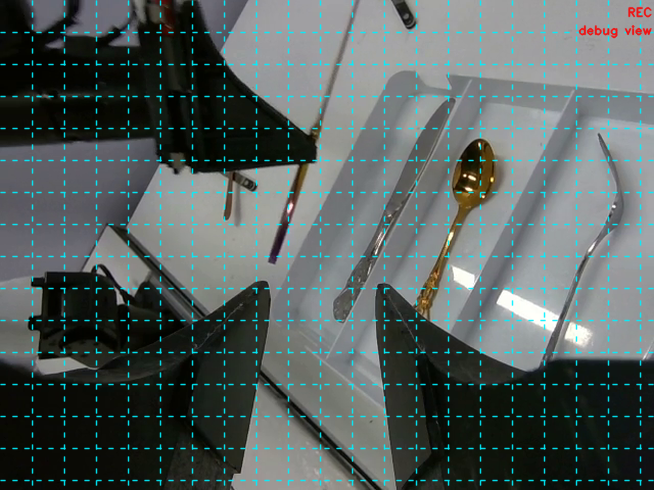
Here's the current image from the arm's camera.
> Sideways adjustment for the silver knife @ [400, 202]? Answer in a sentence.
Relative to the jaws, the side-to-side position of the silver knife @ [400, 202] is 6.4 cm to the right.
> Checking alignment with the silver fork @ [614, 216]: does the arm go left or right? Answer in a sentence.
The silver fork @ [614, 216] lies to the gripper's right.
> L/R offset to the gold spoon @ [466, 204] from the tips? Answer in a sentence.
Relative to the jaws, the side-to-side position of the gold spoon @ [466, 204] is 11.0 cm to the right.
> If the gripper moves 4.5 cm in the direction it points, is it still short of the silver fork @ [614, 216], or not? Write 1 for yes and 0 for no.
1
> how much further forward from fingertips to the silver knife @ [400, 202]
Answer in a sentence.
Along the gripper's pointing direction, the silver knife @ [400, 202] lies ahead of the fingertips by 18.3 cm.
